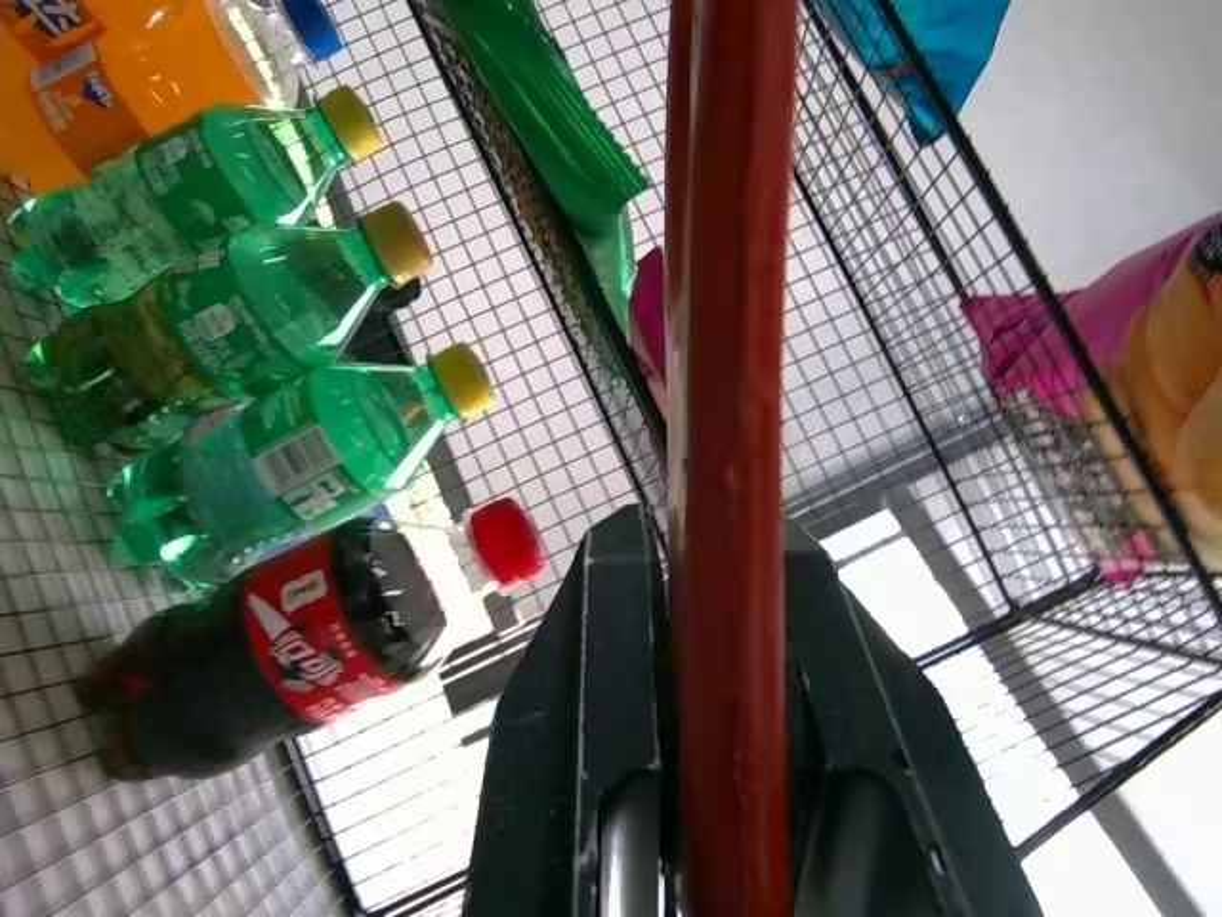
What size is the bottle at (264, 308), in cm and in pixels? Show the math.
Physical size ≈ 15.5 cm
Edge pixels: (53, 410), (420, 233)
Size in pixels = √((420 − 53)² + (410 − 233)²) = 407 px
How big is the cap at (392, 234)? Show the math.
Physical size ≈ 3.1 cm
Edge pixels: (377, 209), (417, 276)
Size in pixels = √((417 − 377)² + (276 − 209)²) = 78 px
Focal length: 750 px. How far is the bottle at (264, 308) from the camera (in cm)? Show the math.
Depth = focal length × physical size / size in pixels = 750 × 15.5 / 407 = 28.6 cm
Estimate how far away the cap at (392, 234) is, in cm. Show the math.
Depth = focal length × physical size / size in pixels = 750 × 3.1 / 78 = 29.8 cm
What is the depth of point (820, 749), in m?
0.061
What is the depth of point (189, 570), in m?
0.289
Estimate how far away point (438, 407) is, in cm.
30.7
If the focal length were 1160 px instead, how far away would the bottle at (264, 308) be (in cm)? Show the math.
Depth = focal length × physical size / size in pixels = 1160 × 15.5 / 407 = 44.2 cm
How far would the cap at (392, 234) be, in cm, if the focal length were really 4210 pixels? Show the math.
Depth = focal length × physical size / size in pixels = 4210 × 3.1 / 78 = 167.3 cm
